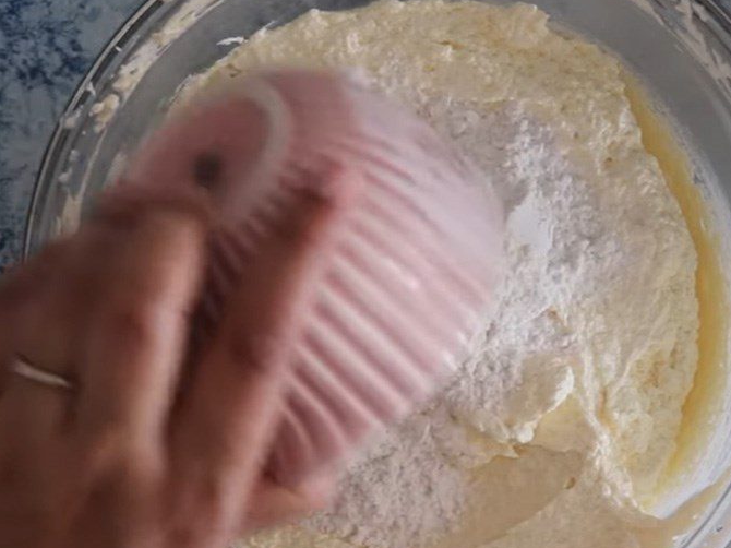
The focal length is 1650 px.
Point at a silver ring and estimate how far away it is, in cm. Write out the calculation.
Pixel: (38, 374)
Endpoints: (10, 364), (72, 388)
Size in the image = sqrt((72 - 10)^2 + (388 - 364)^2) = 66 px
Actual size: about 1.8 cm
Distance from the camera = focal length * actual size / size in the image = 1650 * 1.8 / 66 = 45.0 cm
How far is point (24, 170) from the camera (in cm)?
65.1
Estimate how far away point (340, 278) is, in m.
0.49
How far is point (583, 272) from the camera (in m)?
0.64
